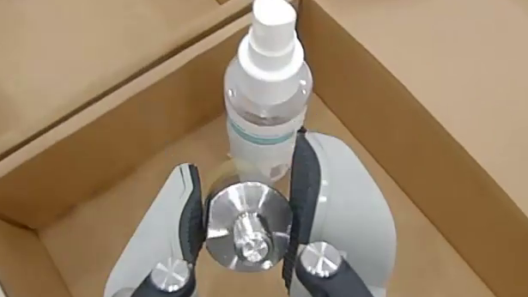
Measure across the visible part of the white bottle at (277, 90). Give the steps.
Real size ≈ 3.6 cm
Edge pixels: (225, 75), (307, 99)
Apparent size = √((307 − 225)² + (99 − 75)²) = 85 px
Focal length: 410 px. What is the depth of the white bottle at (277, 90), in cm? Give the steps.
Distance = focal length × real size ÷ apparent size = 410 × 3.6 ÷ 85 = 17.4 cm
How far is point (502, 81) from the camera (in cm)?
23.9
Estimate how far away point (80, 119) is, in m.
0.21
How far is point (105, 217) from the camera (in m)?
0.26
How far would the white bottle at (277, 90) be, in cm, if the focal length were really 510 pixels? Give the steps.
Distance = focal length × real size ÷ apparent size = 510 × 3.6 ÷ 85 = 21.6 cm
